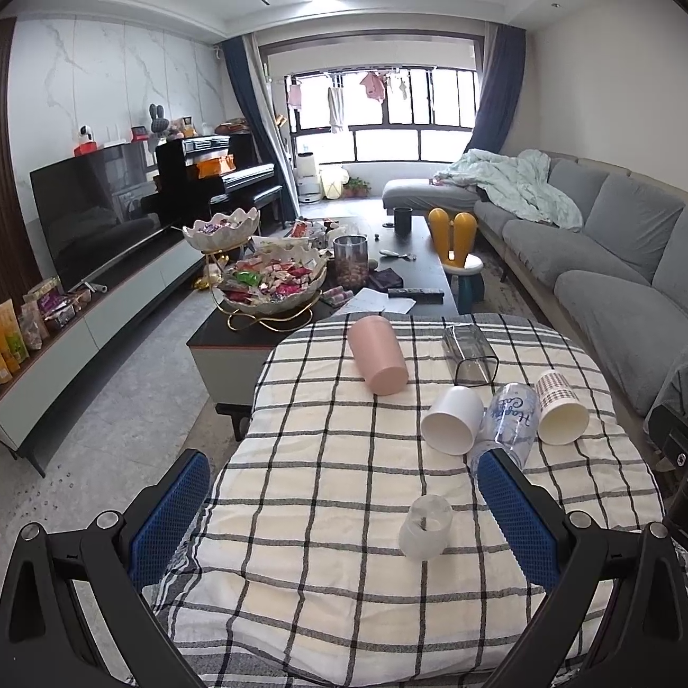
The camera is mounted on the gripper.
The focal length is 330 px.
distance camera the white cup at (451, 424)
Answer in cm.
34.5 centimeters
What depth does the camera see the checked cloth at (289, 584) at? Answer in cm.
25.9 centimeters
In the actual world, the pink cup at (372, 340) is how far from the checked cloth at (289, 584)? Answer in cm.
33.3 centimeters
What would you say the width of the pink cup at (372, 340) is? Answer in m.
0.066 meters
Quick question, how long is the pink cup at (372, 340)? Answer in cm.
12.2 centimeters
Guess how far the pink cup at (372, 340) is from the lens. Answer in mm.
463 millimeters
